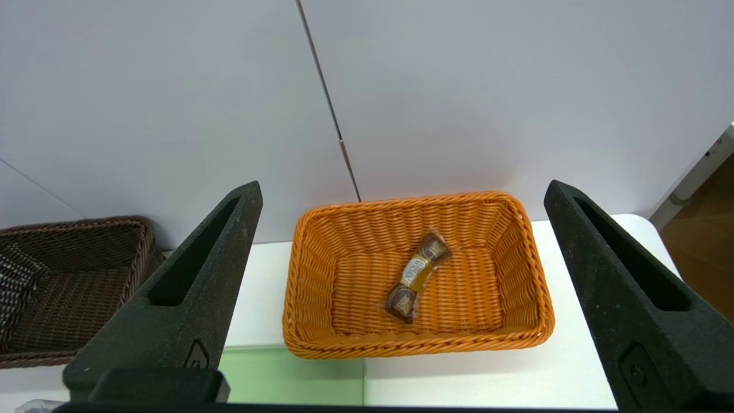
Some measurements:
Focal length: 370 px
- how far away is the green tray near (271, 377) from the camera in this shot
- 18.7 inches
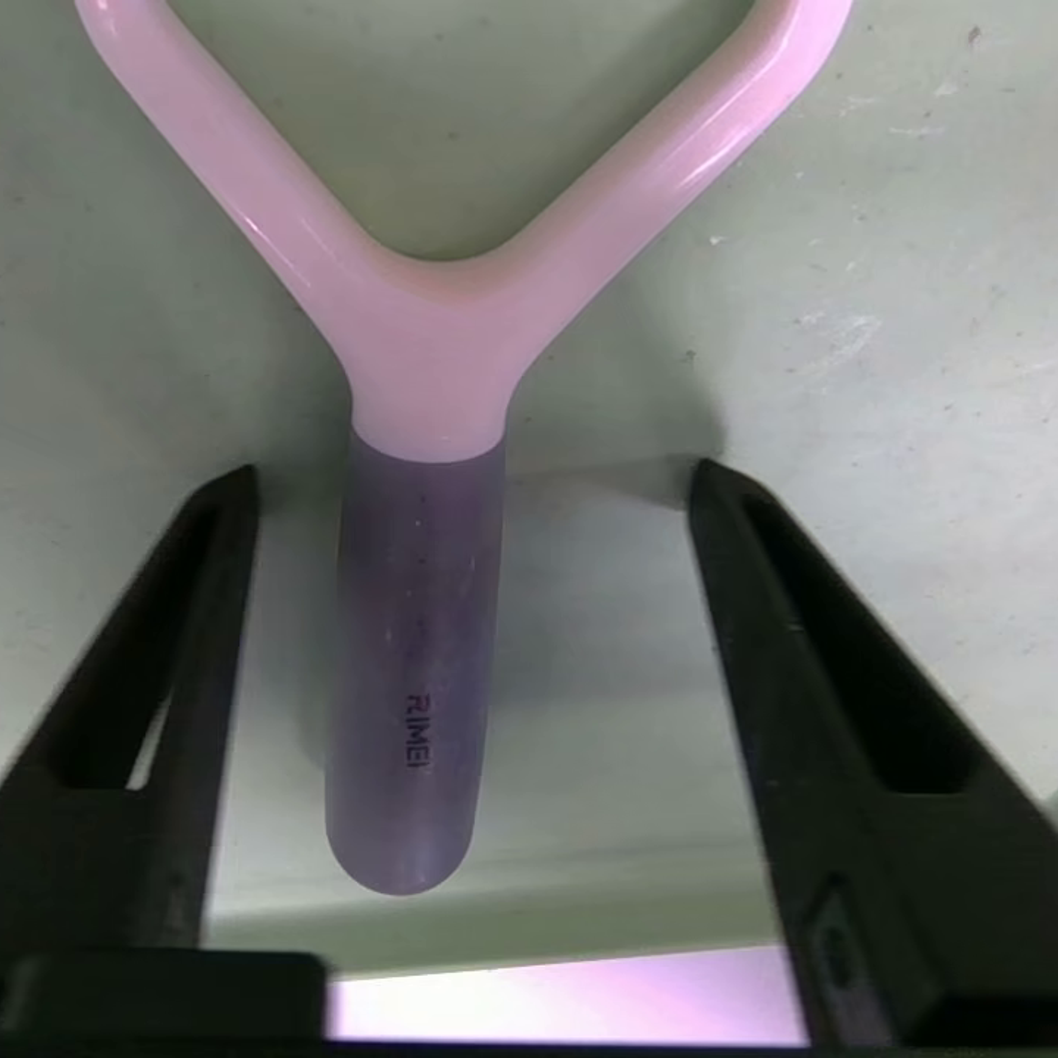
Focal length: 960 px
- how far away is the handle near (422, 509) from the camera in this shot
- 4.2 inches
